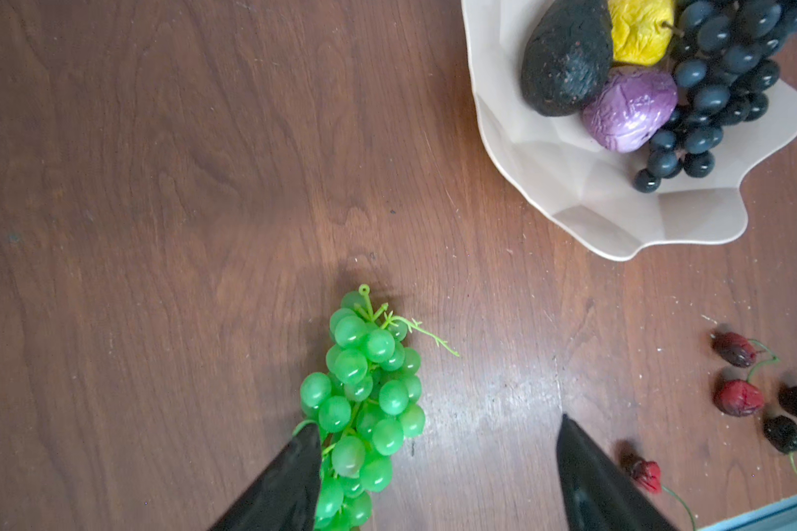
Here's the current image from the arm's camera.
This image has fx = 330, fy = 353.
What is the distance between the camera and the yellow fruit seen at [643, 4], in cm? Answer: 22.7 cm
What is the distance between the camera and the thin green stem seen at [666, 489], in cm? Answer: 29.3 cm
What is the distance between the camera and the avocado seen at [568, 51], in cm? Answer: 21.5 cm
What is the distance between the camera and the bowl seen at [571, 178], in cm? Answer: 25.7 cm
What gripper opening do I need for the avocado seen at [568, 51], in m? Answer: 0.059 m
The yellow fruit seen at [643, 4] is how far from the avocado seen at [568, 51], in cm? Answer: 6.8 cm
